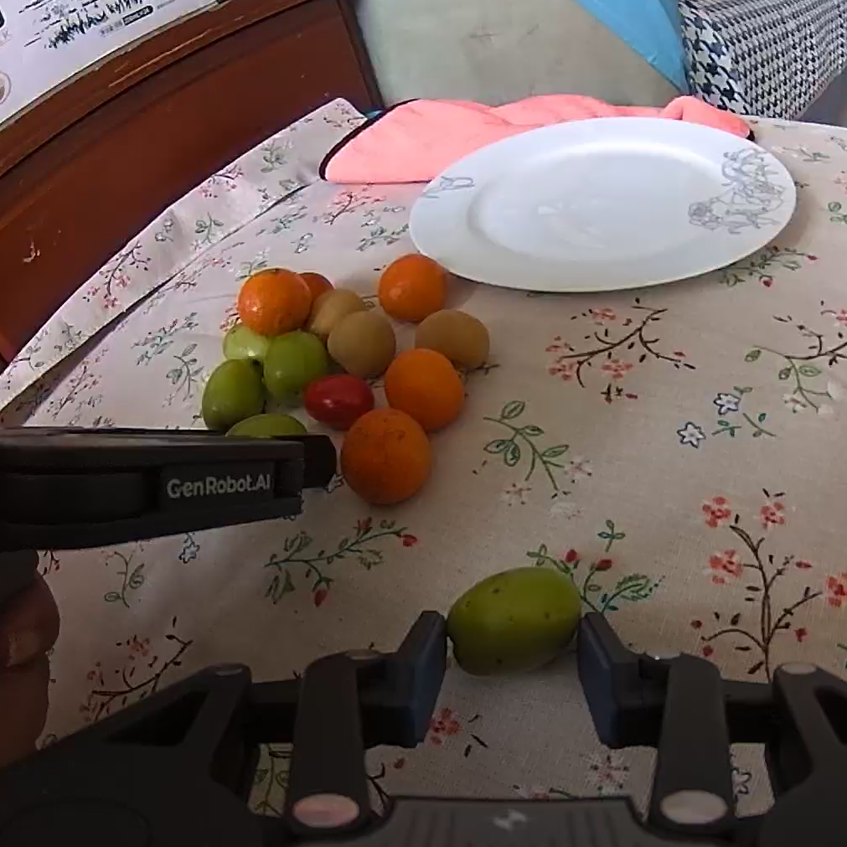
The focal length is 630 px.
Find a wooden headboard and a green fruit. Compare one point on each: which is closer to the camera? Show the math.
Wooden headboard: pixel (35, 209), depth ~ 32.5 cm
Green fruit: pixel (514, 618), depth ~ 13.8 cm
Compare the depths: 13.8 < 32.5
Closer to the camera: green fruit
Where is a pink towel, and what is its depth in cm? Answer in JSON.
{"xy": [416, 138], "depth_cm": 38.9}
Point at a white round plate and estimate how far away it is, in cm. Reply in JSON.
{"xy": [602, 202], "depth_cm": 30.7}
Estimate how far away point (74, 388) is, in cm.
33.6
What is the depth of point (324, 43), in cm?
47.1
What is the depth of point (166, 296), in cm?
37.8
